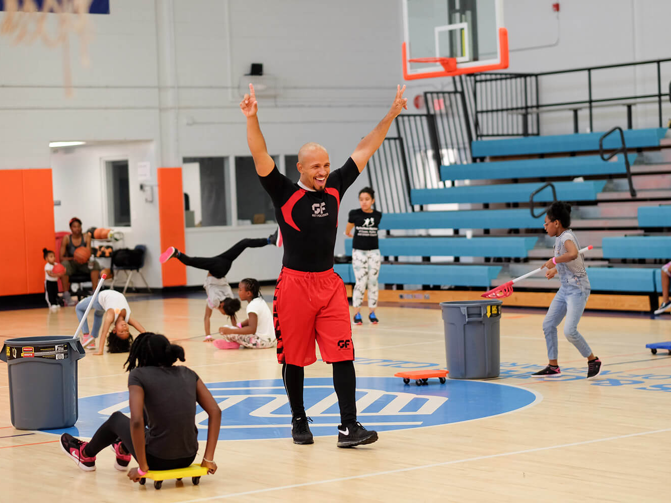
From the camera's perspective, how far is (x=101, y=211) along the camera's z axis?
2142cm

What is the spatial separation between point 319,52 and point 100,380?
13.4 meters

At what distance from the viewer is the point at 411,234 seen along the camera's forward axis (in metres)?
21.1

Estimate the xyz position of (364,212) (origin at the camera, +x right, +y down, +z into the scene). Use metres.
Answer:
(0.40, -0.55, 13.56)

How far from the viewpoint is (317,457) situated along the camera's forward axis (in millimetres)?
6205

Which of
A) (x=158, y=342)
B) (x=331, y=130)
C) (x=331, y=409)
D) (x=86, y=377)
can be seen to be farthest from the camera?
(x=331, y=130)

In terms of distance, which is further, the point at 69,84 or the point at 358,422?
the point at 69,84

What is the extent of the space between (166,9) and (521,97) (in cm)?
748

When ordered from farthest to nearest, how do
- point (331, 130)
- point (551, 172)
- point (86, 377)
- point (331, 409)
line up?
point (331, 130) > point (551, 172) > point (86, 377) > point (331, 409)

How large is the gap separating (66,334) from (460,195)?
7.63 meters

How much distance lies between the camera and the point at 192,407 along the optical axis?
5.47 metres

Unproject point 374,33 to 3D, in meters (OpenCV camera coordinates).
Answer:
(0.90, -5.00, 22.48)

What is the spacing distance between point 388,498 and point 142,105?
1584 cm

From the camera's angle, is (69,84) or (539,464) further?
(69,84)

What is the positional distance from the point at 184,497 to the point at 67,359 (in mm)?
2400

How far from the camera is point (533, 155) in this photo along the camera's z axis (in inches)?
748

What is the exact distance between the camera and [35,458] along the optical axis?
21.1 ft

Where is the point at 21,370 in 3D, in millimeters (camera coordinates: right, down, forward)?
(-2321, 880, 7280)

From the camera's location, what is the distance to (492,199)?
17720 mm

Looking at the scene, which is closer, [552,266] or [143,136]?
[552,266]

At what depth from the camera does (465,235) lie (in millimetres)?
18599

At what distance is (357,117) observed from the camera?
2226cm

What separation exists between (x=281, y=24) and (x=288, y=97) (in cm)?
158
